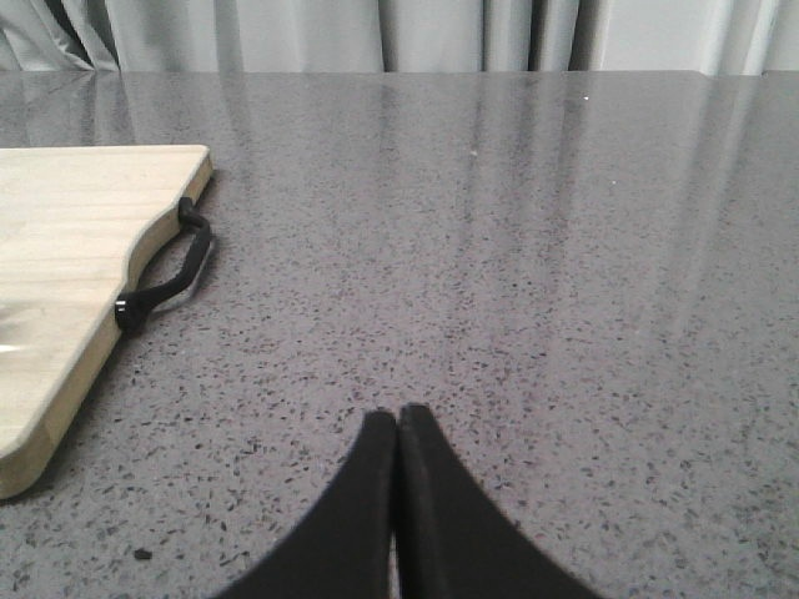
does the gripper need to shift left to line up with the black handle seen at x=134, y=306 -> Yes
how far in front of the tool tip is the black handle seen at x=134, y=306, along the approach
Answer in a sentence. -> Along where the gripper points, the separation between its tips and the black handle seen at x=134, y=306 is 13.2 centimeters.
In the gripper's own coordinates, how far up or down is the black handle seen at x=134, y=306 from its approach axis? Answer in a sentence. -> The gripper's vertical error to the black handle seen at x=134, y=306, expressed in its own frame, is 2.4 centimeters down.
